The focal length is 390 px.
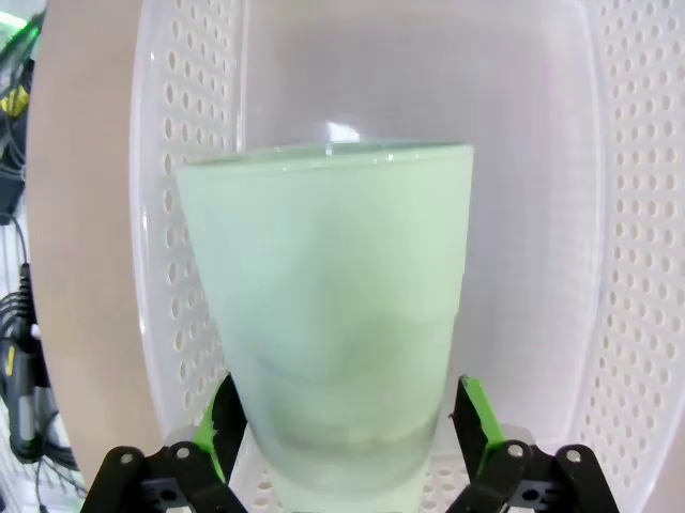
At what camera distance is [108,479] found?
7.6 centimetres

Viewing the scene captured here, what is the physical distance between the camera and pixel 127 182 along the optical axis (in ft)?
0.62

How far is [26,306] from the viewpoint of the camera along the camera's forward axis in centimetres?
31.6

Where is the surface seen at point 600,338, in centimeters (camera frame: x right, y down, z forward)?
(14.7, 3.8, 18.6)

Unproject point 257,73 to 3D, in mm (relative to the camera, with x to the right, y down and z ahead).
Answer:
(-46, -103, 180)

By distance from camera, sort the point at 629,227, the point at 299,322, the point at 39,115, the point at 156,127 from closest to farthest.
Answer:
1. the point at 299,322
2. the point at 156,127
3. the point at 629,227
4. the point at 39,115

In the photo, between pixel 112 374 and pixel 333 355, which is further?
pixel 112 374

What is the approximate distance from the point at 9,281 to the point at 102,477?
448 mm

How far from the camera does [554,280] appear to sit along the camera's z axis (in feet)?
0.61

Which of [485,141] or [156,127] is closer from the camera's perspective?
[156,127]

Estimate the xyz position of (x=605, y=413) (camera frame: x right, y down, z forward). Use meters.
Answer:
(0.151, 0.082, 0.178)

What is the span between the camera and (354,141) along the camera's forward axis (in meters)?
0.18

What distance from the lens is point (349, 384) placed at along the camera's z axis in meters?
0.09

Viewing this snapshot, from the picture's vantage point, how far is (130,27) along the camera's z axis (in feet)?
0.59

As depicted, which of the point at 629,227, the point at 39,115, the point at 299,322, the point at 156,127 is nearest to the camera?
the point at 299,322

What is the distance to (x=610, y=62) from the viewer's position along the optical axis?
6.17 inches

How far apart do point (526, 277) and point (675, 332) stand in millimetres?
84

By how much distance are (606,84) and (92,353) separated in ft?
1.13

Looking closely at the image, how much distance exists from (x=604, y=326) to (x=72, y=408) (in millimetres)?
340

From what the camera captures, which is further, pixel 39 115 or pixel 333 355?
pixel 39 115

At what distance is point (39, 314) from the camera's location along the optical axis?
0.657 feet

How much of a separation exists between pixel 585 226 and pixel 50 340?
0.33m

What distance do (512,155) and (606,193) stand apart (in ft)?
0.20
